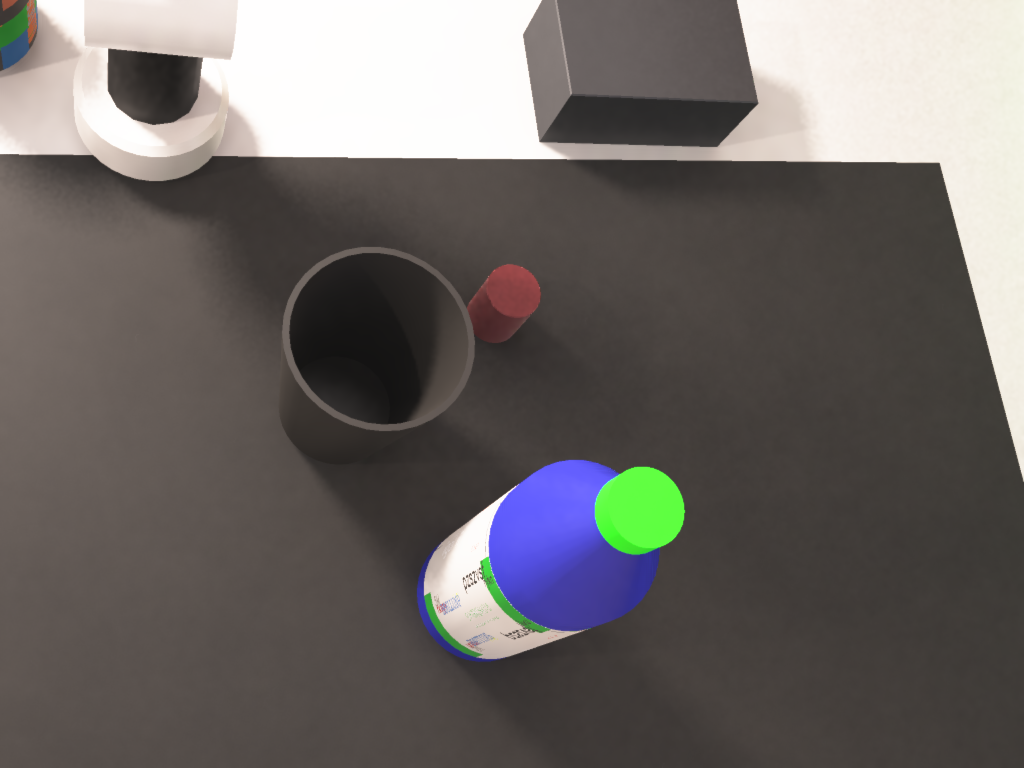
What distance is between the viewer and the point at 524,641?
0.554 m

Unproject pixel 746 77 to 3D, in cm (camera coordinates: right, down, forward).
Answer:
(13.8, -18.0, 73.0)

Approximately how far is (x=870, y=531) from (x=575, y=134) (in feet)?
0.953

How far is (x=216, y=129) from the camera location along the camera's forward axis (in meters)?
0.644

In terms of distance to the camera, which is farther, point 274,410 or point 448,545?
point 274,410

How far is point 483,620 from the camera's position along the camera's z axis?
55.3 centimetres

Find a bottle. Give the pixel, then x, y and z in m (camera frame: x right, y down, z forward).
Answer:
(549, 559), at (0.015, 0.068, 0.481)

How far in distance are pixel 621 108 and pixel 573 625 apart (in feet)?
1.092

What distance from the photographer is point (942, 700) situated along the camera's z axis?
707mm

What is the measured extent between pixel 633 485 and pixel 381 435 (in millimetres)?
143

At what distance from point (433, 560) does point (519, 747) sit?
105 millimetres

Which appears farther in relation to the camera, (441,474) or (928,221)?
(928,221)

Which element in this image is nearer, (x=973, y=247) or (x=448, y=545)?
(x=448, y=545)

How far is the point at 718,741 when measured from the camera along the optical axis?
0.659 meters

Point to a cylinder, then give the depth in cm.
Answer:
(504, 303), 65.4 cm

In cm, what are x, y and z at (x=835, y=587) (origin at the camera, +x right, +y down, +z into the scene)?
(18.4, 11.6, 70.9)

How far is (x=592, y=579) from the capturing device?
477 millimetres

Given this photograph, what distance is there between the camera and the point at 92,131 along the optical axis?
0.626 m

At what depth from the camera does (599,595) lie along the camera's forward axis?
1.588 feet
